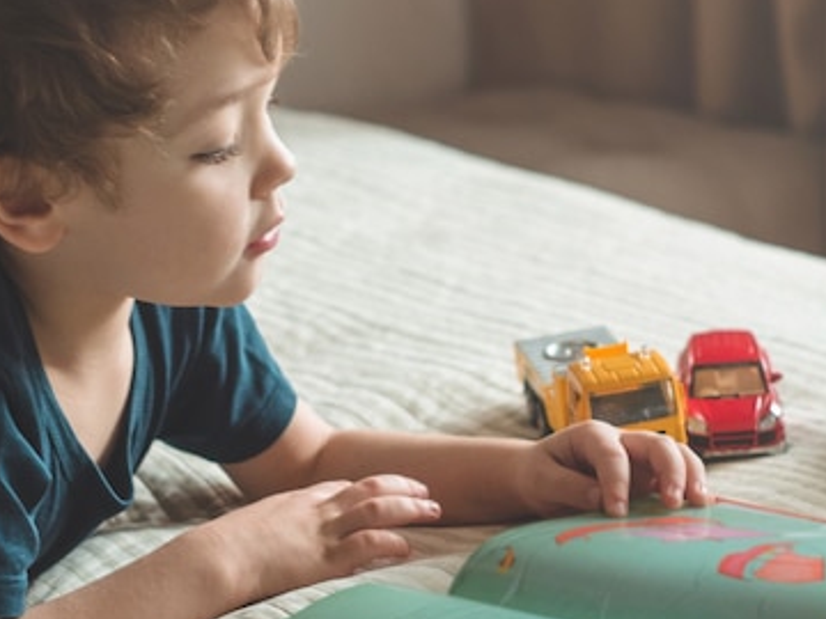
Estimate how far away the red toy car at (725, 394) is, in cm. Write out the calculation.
Endpoints: (731, 329), (731, 458)
Real size ~ 5.9 cm
Size in pixels = 458 - 329 = 129 px
Focal length ~ 3400 px
Depth = focal length * real size / size in pixels = 3400 * 5.9 / 129 = 155.5 cm
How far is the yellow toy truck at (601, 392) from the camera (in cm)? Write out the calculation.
Endpoints: (519, 378), (683, 388)
Real size ~ 7.4 cm
Size in pixels = sqrt((683 - 519)**2 + (388 - 378)**2) = 164 px
Depth = focal length * real size / size in pixels = 3400 * 7.4 / 164 = 153.4 cm
